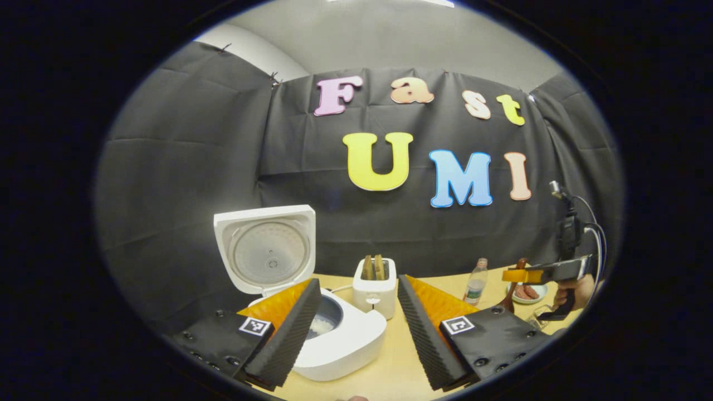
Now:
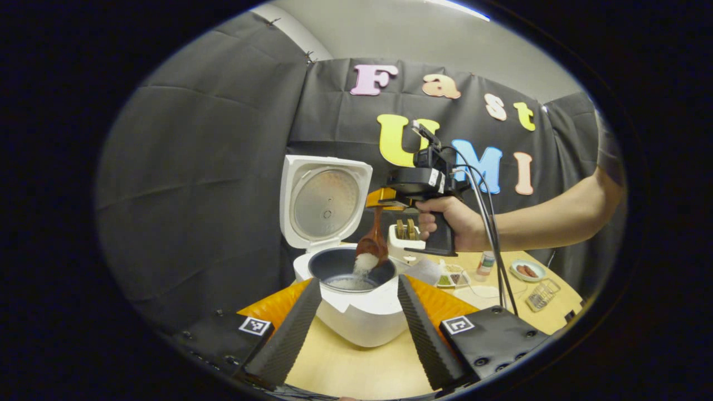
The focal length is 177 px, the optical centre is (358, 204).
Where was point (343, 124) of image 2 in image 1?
[309, 151]
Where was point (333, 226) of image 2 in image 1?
[285, 273]
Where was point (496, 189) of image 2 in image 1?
[487, 200]
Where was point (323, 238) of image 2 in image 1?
[277, 283]
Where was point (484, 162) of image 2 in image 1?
[470, 171]
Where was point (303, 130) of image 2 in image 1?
[270, 162]
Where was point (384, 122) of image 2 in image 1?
[350, 143]
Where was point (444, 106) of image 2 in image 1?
[417, 113]
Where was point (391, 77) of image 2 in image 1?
[355, 89]
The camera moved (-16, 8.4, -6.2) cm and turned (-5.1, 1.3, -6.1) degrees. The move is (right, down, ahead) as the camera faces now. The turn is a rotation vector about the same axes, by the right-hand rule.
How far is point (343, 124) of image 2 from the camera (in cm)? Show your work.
Same point in image 1: (309, 151)
Lens distortion: too large to triangulate
Depth by eye ≈ 91.1 cm
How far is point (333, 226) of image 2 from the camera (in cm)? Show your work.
Same point in image 1: (285, 273)
Lens distortion: too large to triangulate
Depth by eye ≈ 50.7 cm
